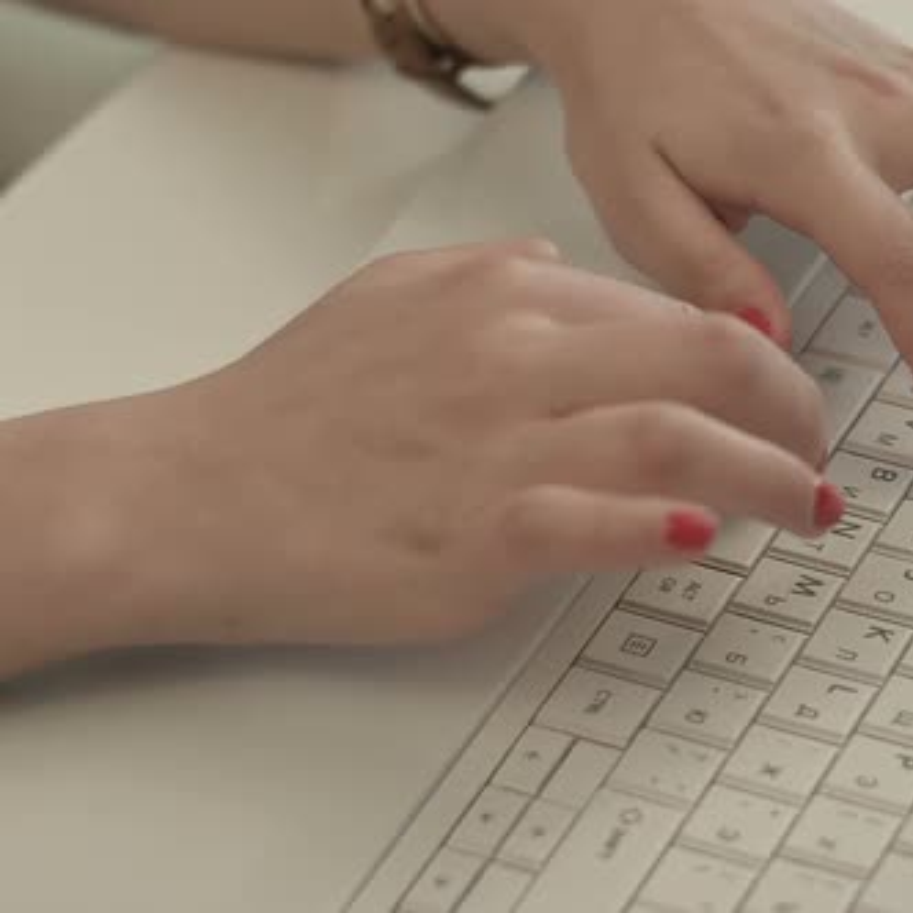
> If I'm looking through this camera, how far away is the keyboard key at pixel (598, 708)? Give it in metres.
0.557
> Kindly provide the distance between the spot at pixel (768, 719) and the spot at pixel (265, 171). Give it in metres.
0.184
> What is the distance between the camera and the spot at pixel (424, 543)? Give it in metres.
0.556
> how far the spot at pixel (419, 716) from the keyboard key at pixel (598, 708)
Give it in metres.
0.027
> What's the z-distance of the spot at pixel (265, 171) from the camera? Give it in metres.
0.684
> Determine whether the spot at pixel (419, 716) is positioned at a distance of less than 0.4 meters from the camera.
No
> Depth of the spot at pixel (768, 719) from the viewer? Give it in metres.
0.551
